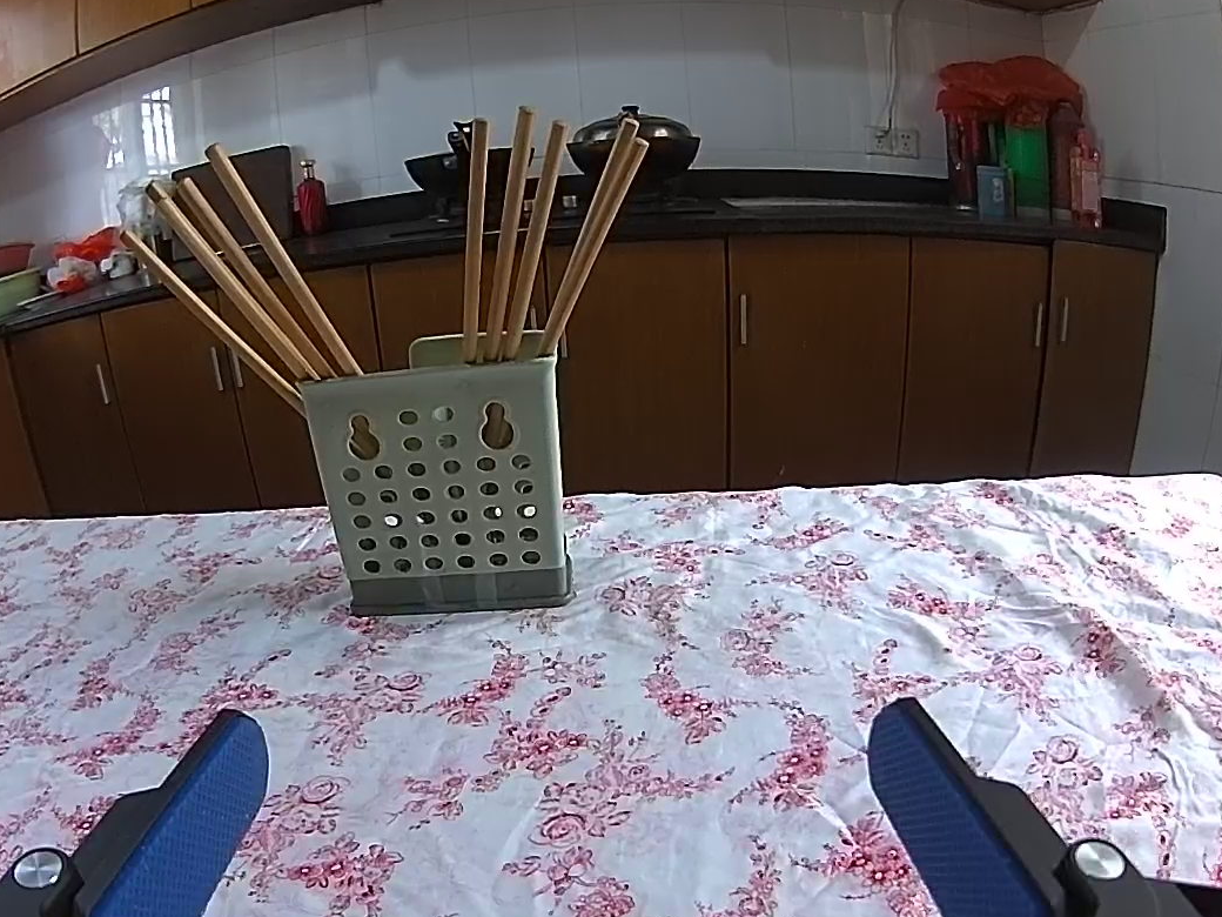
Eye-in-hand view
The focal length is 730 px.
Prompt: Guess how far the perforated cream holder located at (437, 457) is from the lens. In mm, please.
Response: Somewhere near 351 millimetres.

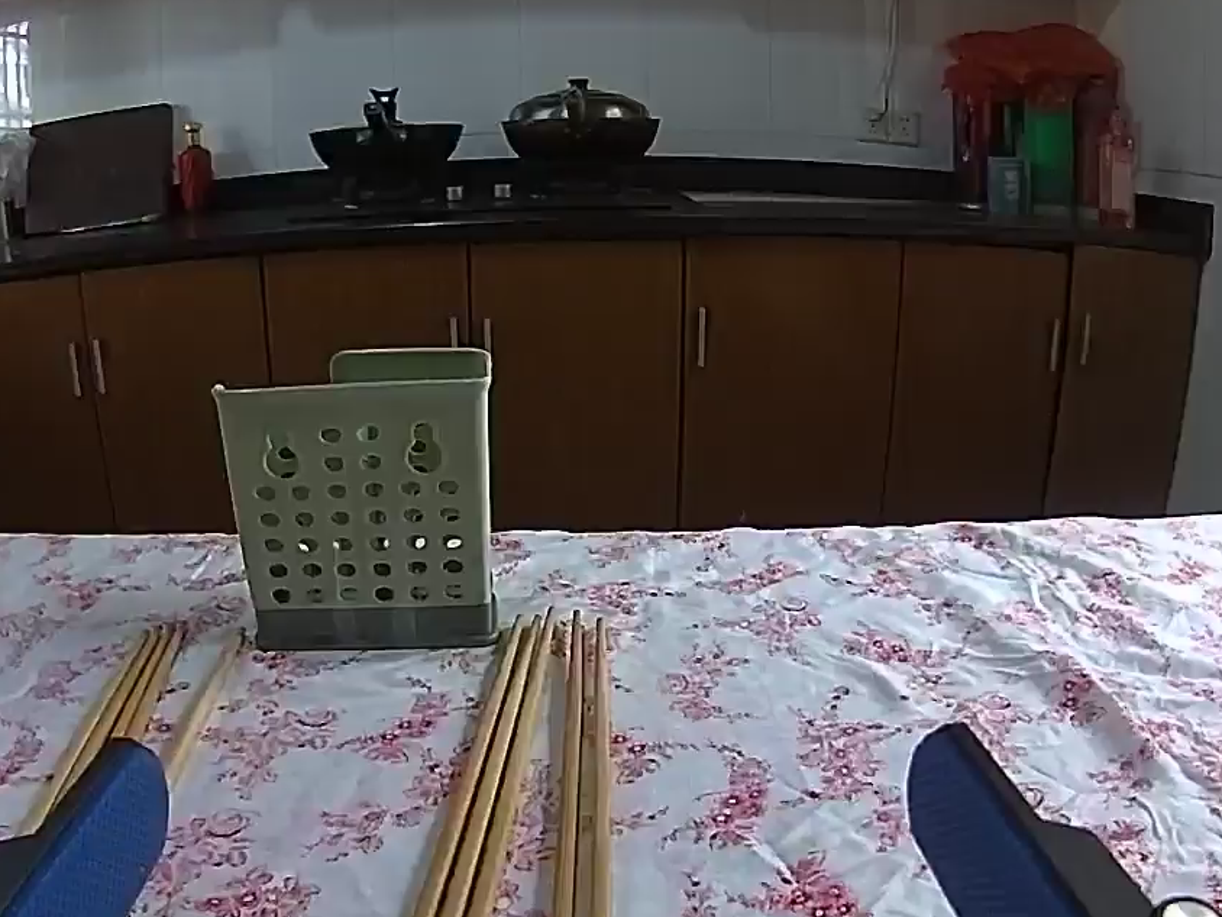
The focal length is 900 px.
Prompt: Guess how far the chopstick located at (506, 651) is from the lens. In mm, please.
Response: Somewhere near 423 millimetres.

